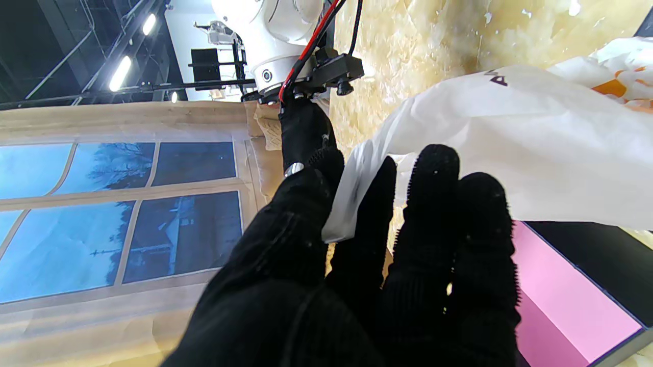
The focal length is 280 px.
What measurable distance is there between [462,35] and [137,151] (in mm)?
892

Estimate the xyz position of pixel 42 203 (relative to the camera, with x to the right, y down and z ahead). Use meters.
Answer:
(-0.630, 0.035, 0.614)

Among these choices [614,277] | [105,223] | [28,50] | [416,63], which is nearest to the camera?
[614,277]

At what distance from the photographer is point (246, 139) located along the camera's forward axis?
3.185ft

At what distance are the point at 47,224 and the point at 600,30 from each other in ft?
2.93

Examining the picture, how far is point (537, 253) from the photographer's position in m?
0.29

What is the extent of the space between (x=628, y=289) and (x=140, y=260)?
2.168 feet

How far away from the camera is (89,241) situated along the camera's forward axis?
55.3cm

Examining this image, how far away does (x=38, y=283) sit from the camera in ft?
1.56

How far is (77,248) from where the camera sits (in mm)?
537

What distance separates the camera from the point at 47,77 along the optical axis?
140.09 inches

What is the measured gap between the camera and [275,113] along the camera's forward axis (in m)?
1.10

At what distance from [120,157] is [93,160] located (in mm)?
63

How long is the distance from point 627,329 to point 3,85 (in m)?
4.94

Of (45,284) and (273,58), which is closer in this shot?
(273,58)

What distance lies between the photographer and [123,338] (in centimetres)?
42.8

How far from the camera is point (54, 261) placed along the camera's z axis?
51.0 centimetres

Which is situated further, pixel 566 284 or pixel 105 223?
pixel 105 223

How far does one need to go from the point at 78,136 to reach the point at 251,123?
52.5 cm

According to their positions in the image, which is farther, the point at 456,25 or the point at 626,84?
the point at 456,25

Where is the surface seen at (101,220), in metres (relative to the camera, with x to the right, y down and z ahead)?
(-0.481, 0.071, 0.598)

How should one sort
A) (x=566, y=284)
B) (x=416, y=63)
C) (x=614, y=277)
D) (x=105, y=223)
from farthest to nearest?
(x=105, y=223) > (x=416, y=63) > (x=566, y=284) > (x=614, y=277)

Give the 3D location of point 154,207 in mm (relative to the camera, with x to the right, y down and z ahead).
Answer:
(-395, 44, 648)
